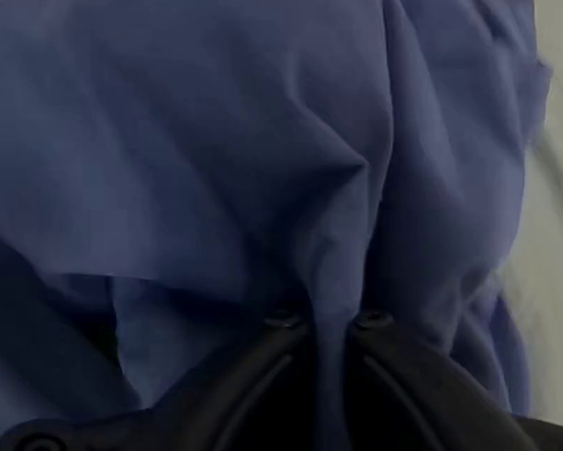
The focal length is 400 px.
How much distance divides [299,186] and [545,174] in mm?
127

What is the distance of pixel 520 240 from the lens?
155 millimetres

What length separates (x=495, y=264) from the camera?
0.143m

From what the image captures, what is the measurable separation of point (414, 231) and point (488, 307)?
4.4 cm

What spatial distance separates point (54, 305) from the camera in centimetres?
13.7

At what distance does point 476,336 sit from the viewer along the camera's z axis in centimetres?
13.2

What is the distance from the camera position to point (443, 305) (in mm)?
131

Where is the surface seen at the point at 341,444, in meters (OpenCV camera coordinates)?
(0.014, 0.059, 0.098)

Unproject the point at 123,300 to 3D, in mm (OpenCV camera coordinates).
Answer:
(-55, 28, 134)

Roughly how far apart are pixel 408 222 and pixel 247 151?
6.1cm

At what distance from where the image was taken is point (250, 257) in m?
0.134

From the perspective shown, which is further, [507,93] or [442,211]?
[507,93]

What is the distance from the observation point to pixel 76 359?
13.3 cm

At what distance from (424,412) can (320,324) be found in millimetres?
41

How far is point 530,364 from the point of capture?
5.42 inches

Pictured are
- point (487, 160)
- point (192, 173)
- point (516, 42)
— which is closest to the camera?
point (192, 173)

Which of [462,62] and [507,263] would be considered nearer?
[507,263]

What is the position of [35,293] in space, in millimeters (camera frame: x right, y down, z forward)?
(-91, 30, 134)

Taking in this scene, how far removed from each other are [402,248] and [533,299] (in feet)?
0.225

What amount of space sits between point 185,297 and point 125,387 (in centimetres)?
4.1

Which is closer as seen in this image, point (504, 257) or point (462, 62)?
point (504, 257)

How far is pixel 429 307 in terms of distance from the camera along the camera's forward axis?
0.427ft

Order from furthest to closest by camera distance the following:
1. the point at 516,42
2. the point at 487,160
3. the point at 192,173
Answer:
the point at 516,42 > the point at 487,160 > the point at 192,173
